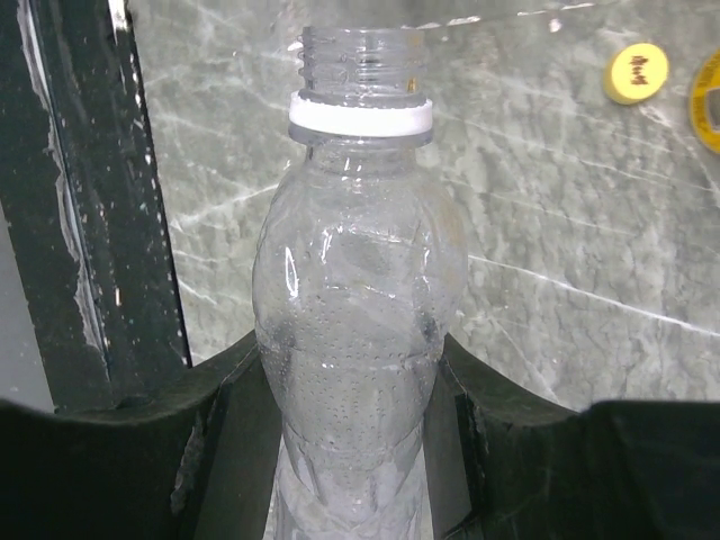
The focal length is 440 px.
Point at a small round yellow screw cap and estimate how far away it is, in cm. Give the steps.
Position in the image: (636, 72)
Endpoints: (617, 54), (655, 92)
Size in pixels = sqrt((655 - 617)^2 + (92 - 54)^2) = 54 px
Real size ≈ 2.9 cm
Depth = focal length * real size / size in pixels = 440 * 2.9 / 54 = 23.6 cm
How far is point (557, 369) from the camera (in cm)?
28.6
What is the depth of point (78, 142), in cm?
29.4
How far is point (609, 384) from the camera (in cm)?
28.4
